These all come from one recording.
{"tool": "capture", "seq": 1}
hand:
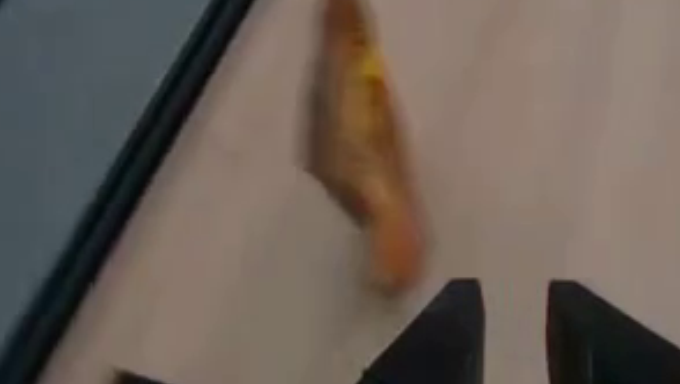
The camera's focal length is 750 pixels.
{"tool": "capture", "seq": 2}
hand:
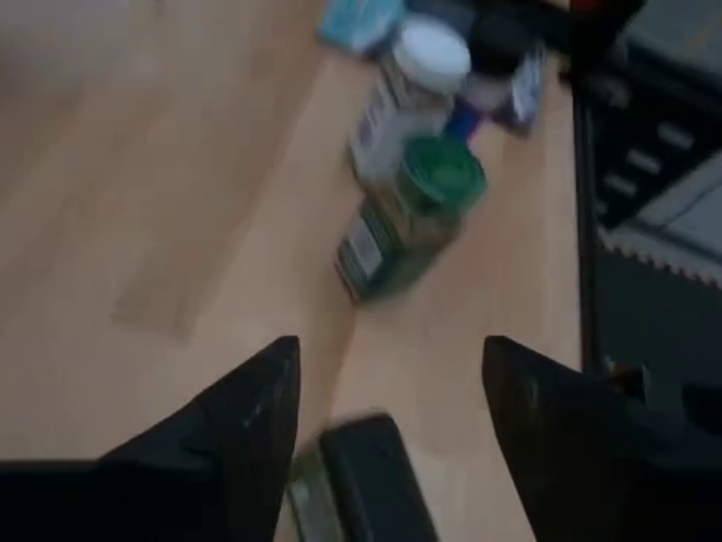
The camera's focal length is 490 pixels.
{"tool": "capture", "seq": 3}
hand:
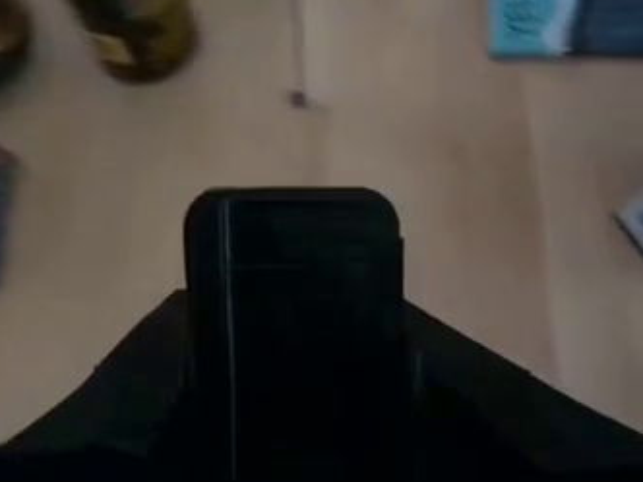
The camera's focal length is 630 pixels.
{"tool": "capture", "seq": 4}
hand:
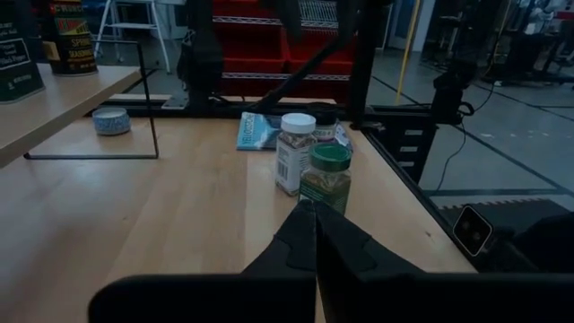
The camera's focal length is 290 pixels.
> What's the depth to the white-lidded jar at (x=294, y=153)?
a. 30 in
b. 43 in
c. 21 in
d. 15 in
d.
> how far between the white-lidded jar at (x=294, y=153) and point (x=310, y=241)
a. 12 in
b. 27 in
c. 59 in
a.
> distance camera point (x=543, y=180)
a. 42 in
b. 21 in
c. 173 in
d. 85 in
d.
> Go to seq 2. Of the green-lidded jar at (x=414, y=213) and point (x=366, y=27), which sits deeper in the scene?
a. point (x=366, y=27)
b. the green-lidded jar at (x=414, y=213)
a.
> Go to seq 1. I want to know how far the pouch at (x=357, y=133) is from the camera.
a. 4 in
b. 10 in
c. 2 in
b.
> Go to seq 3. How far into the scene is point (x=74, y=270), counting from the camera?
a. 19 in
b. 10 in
b.
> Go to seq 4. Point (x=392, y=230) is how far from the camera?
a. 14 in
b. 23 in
a.
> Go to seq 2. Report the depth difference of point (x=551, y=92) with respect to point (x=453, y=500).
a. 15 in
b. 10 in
b.
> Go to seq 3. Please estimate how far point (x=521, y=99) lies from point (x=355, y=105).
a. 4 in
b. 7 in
a.
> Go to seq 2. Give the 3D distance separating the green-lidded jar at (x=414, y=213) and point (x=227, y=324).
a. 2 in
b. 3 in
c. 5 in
c.
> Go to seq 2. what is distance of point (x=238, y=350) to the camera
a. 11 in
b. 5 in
a.
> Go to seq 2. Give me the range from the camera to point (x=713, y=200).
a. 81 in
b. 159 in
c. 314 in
a.
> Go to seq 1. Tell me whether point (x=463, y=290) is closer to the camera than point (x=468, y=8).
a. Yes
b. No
a.
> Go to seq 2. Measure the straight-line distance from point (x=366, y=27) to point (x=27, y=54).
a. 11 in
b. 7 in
a.
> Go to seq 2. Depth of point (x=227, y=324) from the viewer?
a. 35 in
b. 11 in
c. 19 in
b.
